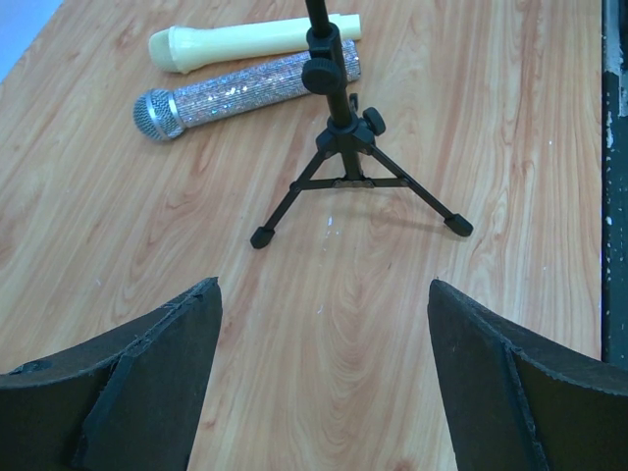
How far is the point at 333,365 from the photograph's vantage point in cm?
31.2

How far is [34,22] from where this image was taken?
0.617 m

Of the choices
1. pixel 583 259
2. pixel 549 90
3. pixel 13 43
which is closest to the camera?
pixel 583 259

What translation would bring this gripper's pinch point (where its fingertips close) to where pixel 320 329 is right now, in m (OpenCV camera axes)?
(0.002, 0.053, 0.177)

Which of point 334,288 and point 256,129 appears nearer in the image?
point 334,288

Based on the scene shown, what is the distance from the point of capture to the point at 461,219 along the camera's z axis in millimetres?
325

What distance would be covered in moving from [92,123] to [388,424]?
44.9cm

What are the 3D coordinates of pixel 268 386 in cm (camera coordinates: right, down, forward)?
(-3.4, 11.2, 31.5)

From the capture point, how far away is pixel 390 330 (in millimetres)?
315

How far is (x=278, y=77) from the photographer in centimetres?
41.6

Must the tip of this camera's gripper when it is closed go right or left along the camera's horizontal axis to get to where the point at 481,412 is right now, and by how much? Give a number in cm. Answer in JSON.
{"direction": "right", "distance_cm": 3.6}

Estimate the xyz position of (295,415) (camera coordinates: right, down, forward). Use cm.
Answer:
(-1.3, 12.9, 30.1)

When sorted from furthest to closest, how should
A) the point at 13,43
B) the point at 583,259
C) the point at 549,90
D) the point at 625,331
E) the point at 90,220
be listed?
the point at 13,43
the point at 90,220
the point at 549,90
the point at 583,259
the point at 625,331

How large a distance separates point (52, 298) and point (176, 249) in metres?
0.123

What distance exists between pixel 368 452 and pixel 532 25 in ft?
1.406

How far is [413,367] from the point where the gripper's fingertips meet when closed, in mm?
181

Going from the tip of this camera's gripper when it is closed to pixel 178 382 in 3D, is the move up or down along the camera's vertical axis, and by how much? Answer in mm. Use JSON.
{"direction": "down", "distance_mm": 17}

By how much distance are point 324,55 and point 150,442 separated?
0.207 m

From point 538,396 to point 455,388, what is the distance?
4.5 cm

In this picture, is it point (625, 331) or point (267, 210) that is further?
point (267, 210)

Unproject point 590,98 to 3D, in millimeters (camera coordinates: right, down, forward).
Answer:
(247, -122, 369)

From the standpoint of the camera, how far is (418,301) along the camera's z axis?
32.0cm

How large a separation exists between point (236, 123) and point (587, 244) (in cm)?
33.9

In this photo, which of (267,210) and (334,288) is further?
(267,210)

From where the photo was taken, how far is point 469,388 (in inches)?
4.16

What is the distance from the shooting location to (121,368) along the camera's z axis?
3.00 inches

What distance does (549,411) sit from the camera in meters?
0.069
